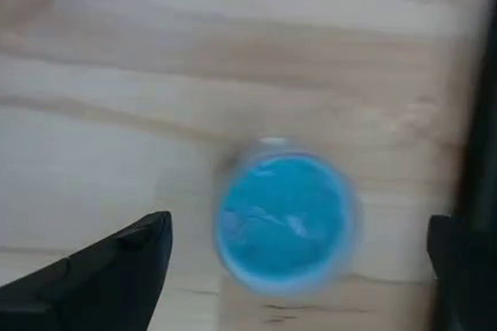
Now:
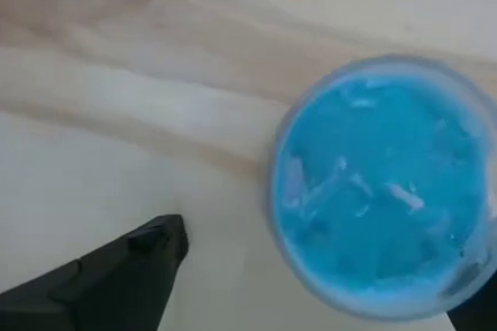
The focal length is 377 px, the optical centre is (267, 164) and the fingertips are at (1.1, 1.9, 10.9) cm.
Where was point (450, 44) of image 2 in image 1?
[296, 18]
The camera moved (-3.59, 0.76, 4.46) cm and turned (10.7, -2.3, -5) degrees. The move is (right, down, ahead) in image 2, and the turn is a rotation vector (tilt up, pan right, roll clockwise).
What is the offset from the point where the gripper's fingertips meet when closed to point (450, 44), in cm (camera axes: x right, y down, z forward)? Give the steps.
In image 1: (296, 18)
Lens distortion: small
Corrected for the turn = (296, 18) rotated by (-10.7, 2.3, 5) degrees = (318, 97)
Shift in x = 318 - 450 = -132 px
Pixels from centre = 318 - 267 = 51 px
Depth = (focal length × move right - pixels from centre × move ahead) / shift = (377 × (-3.59) - 51 × 4.46) / (-132) = (-1353.43 - 227.46) / (-132) = -1580.89 / (-132) = 12.0 cm
Right of the camera = (x - centre x) × depth / focal length = (450 - 267) × 12.0 / 377 = 5.8 cm
Down from the camera = (y - centre y) × depth / focal length = (44 - 164) × 12.0 / 377 = -3.8 cm
Offset = (right, down, depth) - fingertips = (5.8, -3.8, 12.0) - (1.1, 1.9, 10.9) = (4.7, -5.7, 1.1) cm
If I closed now, would that point be between the fingertips? no
